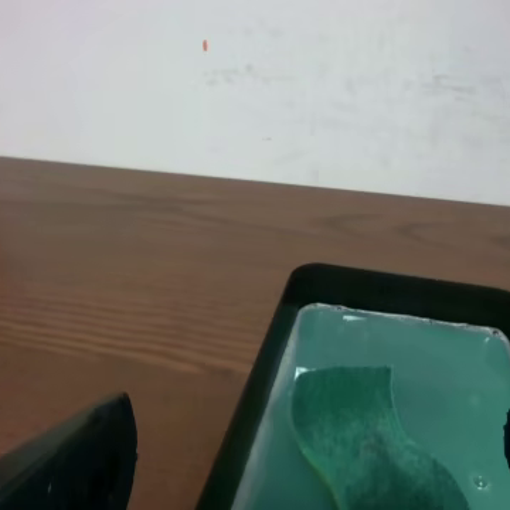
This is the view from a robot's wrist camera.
Operator: to get to the sponge at (360, 439), which way does the gripper go and how far on each axis
Measure in metres. Roughly is fine.
Robot: 0.02 metres right, then 0.15 metres down, then 0.13 metres forward
